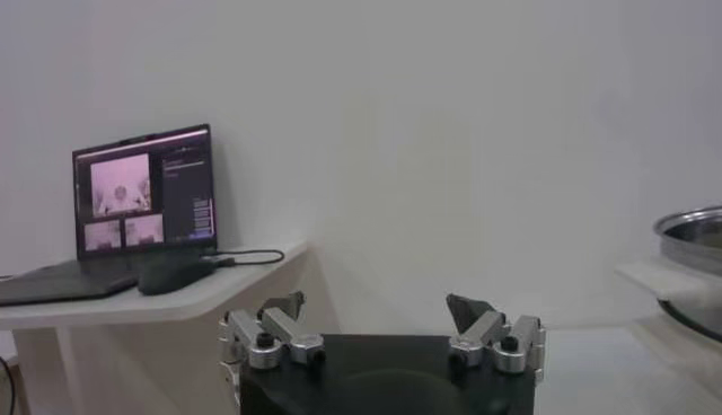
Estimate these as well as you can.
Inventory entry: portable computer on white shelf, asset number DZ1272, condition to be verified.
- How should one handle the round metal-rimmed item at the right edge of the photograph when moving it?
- It should be lifted carefully with both hands and kept level.
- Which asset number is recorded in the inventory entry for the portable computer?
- The recorded asset number is DZ1272.
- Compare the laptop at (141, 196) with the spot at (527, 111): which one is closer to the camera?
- the spot at (527, 111)
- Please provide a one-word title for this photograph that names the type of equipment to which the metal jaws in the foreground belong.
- Gripper
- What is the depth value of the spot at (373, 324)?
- 71.0 centimeters
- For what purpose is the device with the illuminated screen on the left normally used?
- It is normally used for computing tasks such as running software and viewing information.
